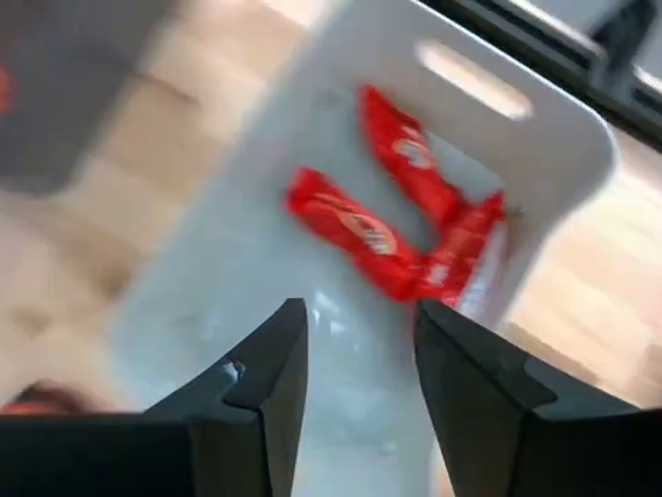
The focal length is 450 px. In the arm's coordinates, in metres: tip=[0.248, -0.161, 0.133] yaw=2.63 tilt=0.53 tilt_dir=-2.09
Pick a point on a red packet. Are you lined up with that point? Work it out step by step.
Red packet: at (333, 214)
Going straight down, the gripper lands at: (346, 321)
Gap right in the image ≈ -0.008 m
Gap up in the image ≈ 0.055 m
Image right, in the arm's axes = (cos(yaw), sin(yaw)) = (cos(2.63), sin(2.63)) = (-0.872, 0.490)
Image up, in the arm's axes = (-sin(yaw), cos(yaw)) = (-0.490, -0.872)
Move = gap right × image right + gap up × image up = -0.008 × (-0.872, 0.490) + 0.055 × (-0.490, -0.872) = (-0.020, -0.052) m
Goal = tip + move = (0.248, -0.161) + (-0.020, -0.052) = (0.228, -0.213) m
Length of the move = √((-0.020)² + (-0.052)²) = 0.056 m
Lined up (within 0.02 m)? 0.056 ≥ 0.02, so no
